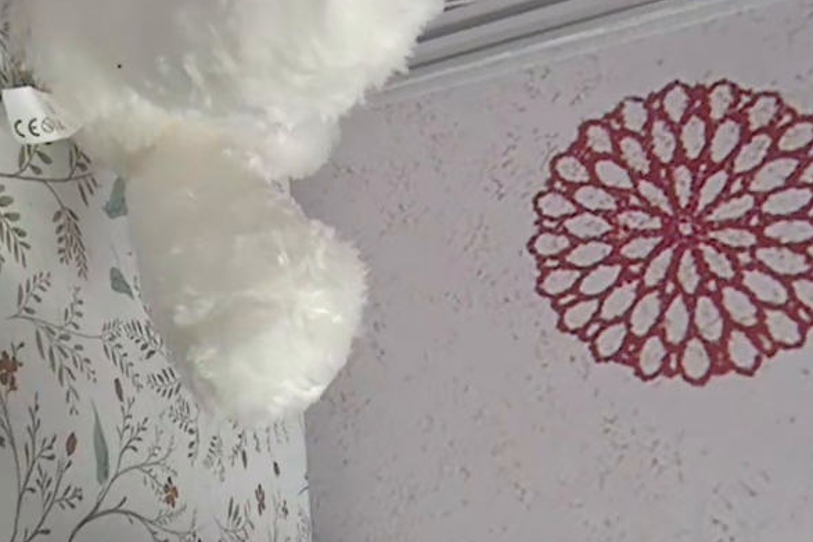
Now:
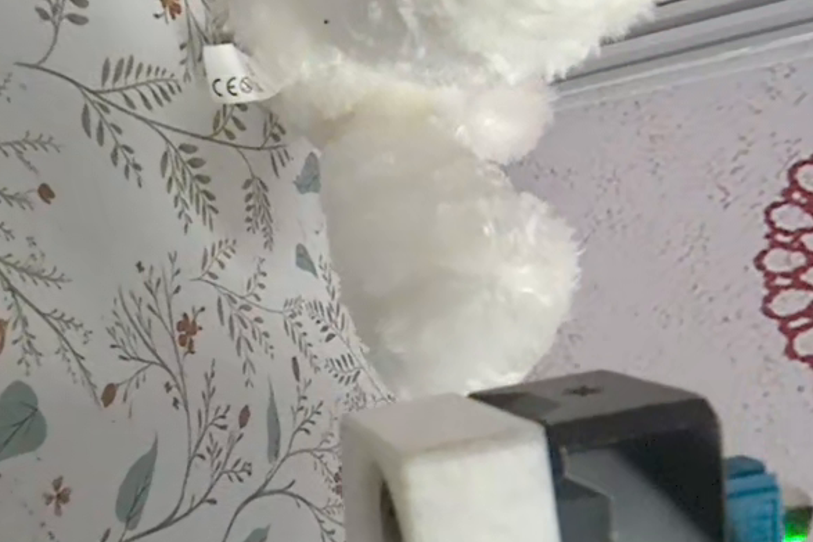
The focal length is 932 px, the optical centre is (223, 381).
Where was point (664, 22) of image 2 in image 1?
[438, 29]
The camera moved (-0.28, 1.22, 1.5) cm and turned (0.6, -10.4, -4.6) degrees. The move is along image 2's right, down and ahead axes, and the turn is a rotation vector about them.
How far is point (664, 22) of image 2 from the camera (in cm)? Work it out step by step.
Same point in image 1: (438, 29)
Lens distortion: small, but non-square pixels can throw off triangulation
Estimated depth ≈ 67.2 cm
